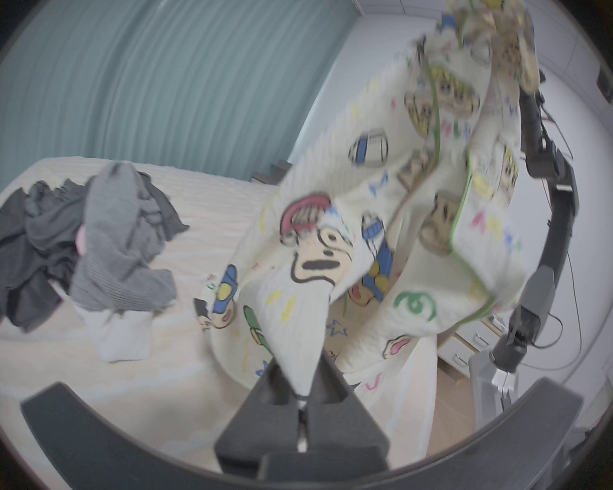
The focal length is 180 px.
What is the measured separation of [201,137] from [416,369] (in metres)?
1.663

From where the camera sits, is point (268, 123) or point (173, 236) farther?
point (268, 123)

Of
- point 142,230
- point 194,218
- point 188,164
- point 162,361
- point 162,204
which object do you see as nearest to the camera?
point 162,361

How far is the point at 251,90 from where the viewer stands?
108.6 cm

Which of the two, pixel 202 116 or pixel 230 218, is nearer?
pixel 230 218

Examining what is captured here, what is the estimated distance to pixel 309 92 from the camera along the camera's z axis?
1.472 metres

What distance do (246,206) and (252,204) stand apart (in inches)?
2.99

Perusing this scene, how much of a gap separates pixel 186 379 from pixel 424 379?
42.4cm

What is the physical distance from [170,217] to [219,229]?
0.142 metres

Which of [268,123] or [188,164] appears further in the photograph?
[268,123]

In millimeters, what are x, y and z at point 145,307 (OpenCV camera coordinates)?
(-190, 74, 152)

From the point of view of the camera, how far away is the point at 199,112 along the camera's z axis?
3.028ft

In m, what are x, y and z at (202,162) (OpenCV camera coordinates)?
(-0.816, -0.655, 1.174)

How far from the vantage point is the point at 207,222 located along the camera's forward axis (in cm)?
45.7

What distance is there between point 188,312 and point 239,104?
5.051 ft

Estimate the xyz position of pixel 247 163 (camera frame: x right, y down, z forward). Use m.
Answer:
(-0.564, -0.786, 1.538)

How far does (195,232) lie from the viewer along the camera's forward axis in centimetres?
39.3

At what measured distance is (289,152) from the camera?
5.962 ft

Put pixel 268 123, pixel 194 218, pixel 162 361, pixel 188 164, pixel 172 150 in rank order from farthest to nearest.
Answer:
pixel 268 123, pixel 188 164, pixel 172 150, pixel 194 218, pixel 162 361

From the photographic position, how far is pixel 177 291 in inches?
9.01

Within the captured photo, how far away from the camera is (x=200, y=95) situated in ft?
2.787

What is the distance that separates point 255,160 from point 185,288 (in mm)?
1672

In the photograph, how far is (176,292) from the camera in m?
0.222
